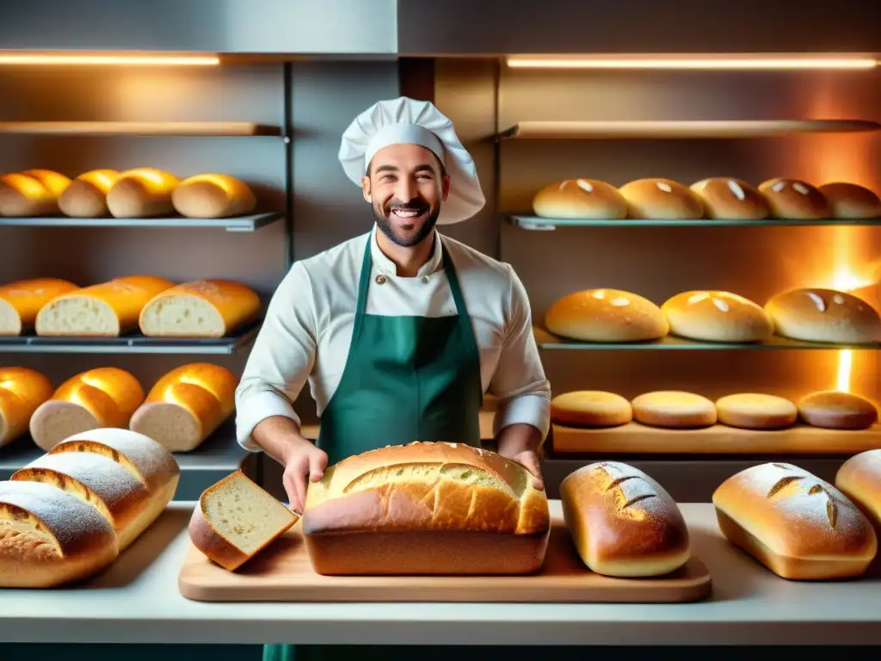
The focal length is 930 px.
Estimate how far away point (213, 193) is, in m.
2.924
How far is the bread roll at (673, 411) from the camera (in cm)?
303.5
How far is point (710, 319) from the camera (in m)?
3.018
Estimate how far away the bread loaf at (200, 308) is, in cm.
294.9
